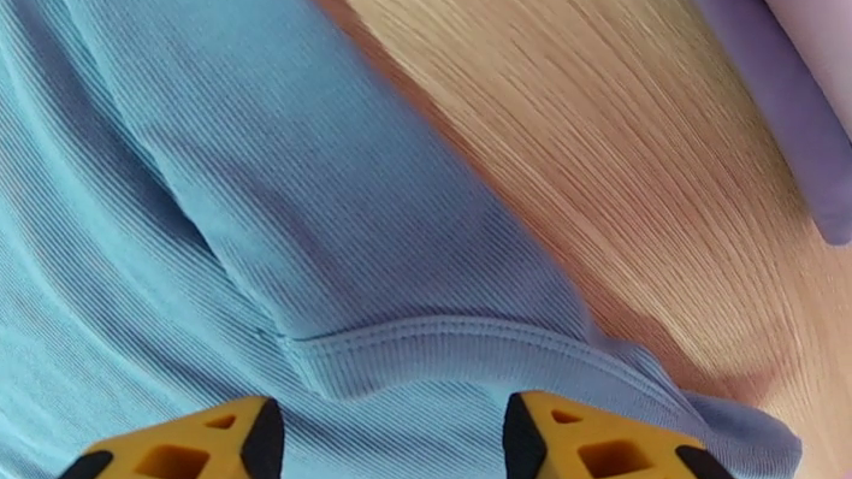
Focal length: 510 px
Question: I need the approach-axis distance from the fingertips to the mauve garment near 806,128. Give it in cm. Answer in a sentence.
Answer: Counting only the direction the gripper points, the mauve garment near 806,128 is ahead of the jaw tips by 5.3 cm.

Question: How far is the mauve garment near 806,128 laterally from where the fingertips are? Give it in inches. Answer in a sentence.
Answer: The lateral move that lines the hand up with the mauve garment near 806,128 is 5.2 in to the right.

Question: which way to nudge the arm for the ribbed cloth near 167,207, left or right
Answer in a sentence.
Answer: The side of the gripper that the ribbed cloth near 167,207 is on is the left.

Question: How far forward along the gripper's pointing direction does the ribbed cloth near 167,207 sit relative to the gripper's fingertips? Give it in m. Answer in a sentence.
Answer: Depth-wise, along the approach, the ribbed cloth near 167,207 lies in front of the fingers by 0.053 m.

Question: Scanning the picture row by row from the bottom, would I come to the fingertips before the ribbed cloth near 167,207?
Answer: Yes.

